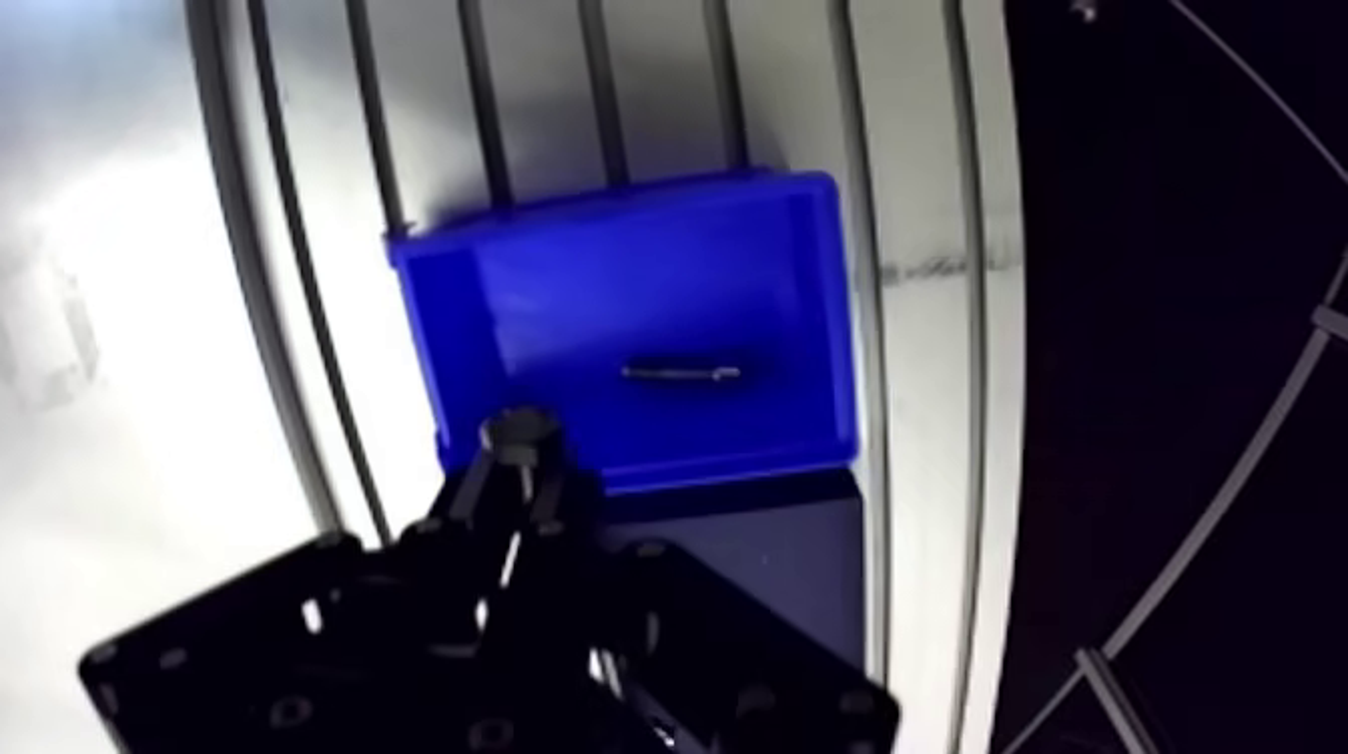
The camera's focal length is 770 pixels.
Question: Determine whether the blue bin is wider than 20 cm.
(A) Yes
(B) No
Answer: (B)

